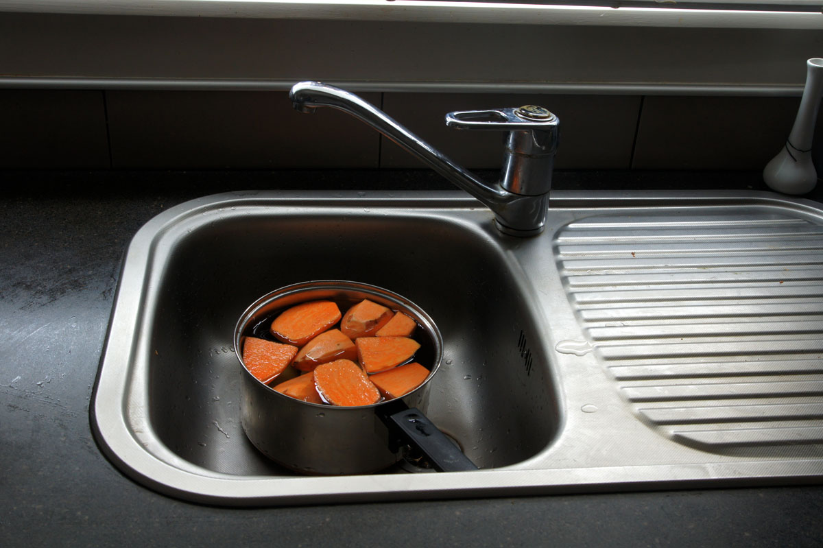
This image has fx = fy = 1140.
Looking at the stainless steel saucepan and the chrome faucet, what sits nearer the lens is the stainless steel saucepan.
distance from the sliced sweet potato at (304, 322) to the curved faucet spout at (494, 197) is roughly 8.4 in
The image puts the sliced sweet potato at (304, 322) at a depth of 41.1 in.
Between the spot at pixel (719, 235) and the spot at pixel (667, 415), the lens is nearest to the spot at pixel (667, 415).
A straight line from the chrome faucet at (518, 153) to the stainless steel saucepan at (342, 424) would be 12.3 in long.
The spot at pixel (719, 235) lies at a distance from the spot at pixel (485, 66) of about 11.6 in.
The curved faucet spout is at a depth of 42.3 in.
